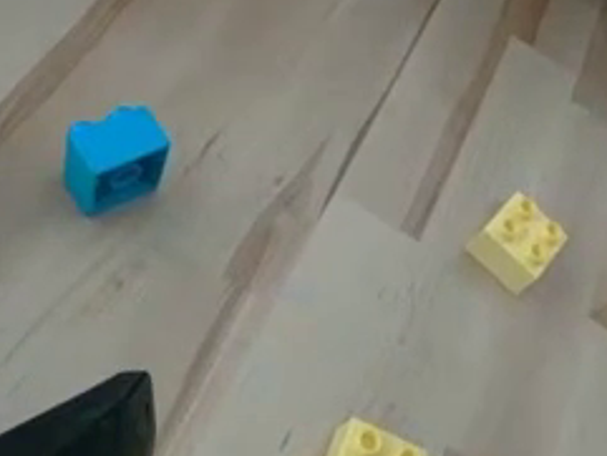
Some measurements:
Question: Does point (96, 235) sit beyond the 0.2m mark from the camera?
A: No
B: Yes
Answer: B

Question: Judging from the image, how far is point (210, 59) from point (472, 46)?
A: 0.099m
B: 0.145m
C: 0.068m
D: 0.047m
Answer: B

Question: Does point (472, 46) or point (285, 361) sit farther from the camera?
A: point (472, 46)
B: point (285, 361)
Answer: A

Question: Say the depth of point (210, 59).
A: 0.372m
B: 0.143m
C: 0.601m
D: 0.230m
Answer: A

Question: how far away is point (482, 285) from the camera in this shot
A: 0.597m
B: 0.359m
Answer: B

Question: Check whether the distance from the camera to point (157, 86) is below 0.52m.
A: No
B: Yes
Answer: B

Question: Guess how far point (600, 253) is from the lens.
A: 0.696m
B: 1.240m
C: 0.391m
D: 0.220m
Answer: C

